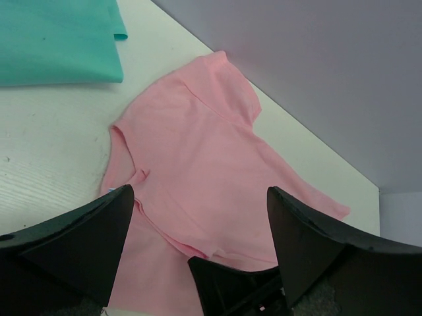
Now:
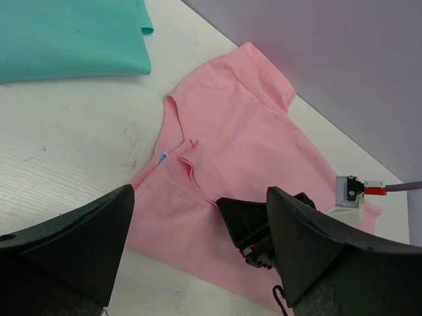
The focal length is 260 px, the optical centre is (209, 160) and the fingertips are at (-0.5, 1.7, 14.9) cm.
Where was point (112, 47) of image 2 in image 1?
[82, 54]
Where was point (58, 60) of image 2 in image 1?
[23, 68]
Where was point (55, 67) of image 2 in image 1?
[20, 75]
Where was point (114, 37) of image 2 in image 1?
[84, 44]
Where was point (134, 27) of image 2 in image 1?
[105, 34]
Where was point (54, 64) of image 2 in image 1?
[19, 71]
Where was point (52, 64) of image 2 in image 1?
[17, 72]
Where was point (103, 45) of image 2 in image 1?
[72, 53]
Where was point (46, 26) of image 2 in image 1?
[10, 31]
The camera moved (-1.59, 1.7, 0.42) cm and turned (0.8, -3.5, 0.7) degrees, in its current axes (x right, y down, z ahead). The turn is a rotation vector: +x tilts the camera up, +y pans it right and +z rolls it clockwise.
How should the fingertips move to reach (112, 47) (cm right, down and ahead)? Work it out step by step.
Same point in image 1: (82, 54)
Lens distortion: small, but the point shifts too little to triangulate reliably
Depth ~ 29.7 cm
Right of the camera ~ -11.2 cm
Down from the camera ~ -13.2 cm
From the fingertips = (right, down, depth) - fingertips = (-11.2, -13.2, 29.7) - (-0.5, 1.7, 14.9) = (-10.7, -14.9, 14.8) cm
Is that point where the fingertips would close? no
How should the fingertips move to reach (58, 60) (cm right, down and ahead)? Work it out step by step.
Same point in image 1: (23, 68)
Lens distortion: small
Without the rotation = (23, 68) rotated by (-0.8, 3.5, -0.7) degrees = (46, 78)
Parallax in y = 78 - 60 = 18 px
Pixels from centre = 78 - 160 = -82 px
Depth = (focal length * move down - pixels from centre * move ahead) / parallax = (260 * 1.7 - (-82) * 0.42) / 18 = (442 - (-34.44)) / 18 = 476.44 / 18 = 26.5 cm
Right of the camera ~ -15.7 cm
Down from the camera ~ -10.3 cm
From the fingertips = (right, down, depth) - fingertips = (-15.7, -10.3, 26.5) - (-0.5, 1.7, 14.9) = (-15.2, -12.0, 11.6) cm
Is that point where the fingertips would close? no
